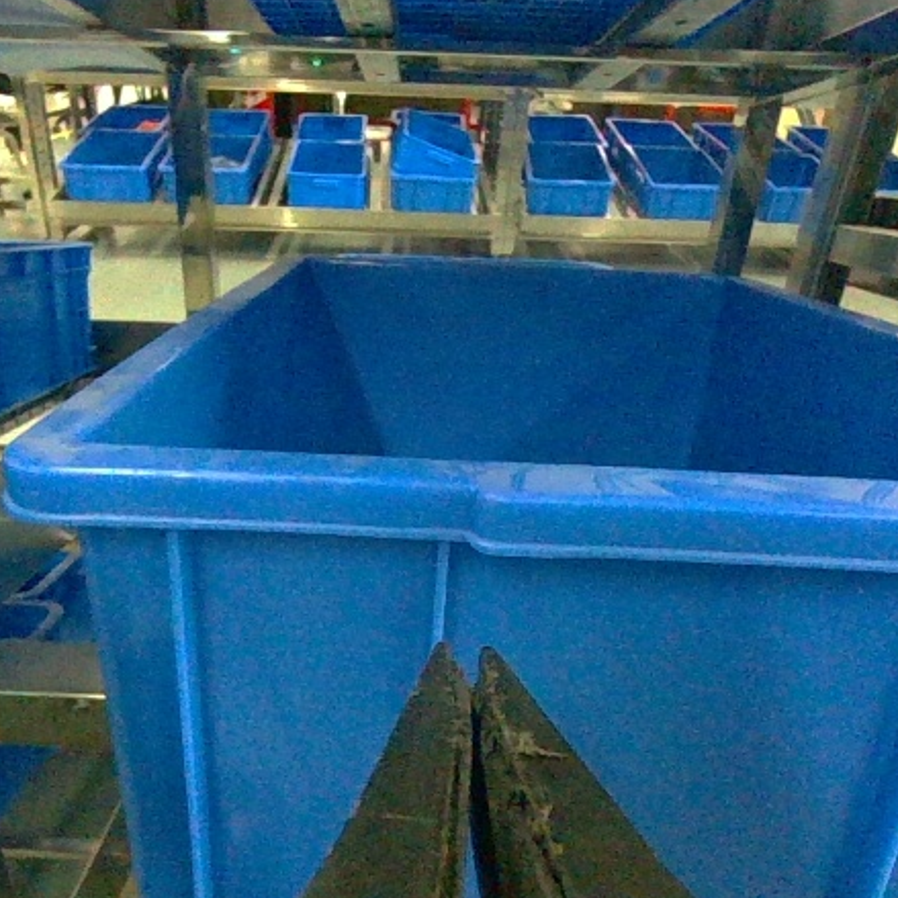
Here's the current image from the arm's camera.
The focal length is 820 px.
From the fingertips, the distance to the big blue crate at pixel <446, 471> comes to 0.100m.
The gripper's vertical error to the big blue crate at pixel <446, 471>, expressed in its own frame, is 0.026m down.
